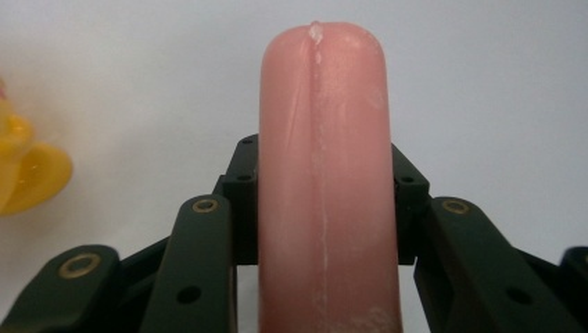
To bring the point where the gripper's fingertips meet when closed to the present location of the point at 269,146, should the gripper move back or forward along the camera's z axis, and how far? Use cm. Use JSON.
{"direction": "back", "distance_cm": 3.2}

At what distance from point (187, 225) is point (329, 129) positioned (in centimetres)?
3.9

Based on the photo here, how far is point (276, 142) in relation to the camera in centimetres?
7.4

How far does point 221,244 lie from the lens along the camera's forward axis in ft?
0.206

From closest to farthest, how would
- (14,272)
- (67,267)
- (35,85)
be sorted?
(67,267) < (14,272) < (35,85)

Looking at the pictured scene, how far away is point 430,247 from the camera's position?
0.074 m

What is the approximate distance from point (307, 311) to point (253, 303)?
0.088m

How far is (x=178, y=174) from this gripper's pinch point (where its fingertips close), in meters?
0.082

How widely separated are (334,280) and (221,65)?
0.148m

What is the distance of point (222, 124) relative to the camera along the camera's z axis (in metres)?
0.166

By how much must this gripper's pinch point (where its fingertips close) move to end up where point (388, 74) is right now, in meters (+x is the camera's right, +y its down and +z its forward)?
(0.054, -0.053, 0.078)

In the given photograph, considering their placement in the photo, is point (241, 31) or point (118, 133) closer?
point (118, 133)

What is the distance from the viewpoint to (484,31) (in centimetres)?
20.2

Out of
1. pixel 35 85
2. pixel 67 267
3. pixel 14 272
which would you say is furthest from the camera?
pixel 35 85

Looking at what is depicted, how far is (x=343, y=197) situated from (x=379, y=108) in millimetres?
25

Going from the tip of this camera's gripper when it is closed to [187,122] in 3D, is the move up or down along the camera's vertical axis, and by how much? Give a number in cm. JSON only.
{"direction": "up", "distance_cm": 1.9}

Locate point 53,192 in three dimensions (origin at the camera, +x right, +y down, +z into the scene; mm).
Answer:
(-117, 12, 145)

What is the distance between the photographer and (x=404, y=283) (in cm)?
15.4

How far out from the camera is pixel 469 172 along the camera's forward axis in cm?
17.4

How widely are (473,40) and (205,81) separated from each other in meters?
0.176

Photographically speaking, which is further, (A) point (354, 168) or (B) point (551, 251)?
(B) point (551, 251)

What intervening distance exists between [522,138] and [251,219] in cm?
18.6

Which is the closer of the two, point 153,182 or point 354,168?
point 354,168

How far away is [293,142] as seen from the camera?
7.2 cm

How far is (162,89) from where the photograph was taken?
0.553 ft

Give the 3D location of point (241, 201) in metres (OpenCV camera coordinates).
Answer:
(-0.014, 0.009, 0.081)

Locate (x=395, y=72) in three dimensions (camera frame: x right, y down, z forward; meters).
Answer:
(0.063, -0.058, 0.187)
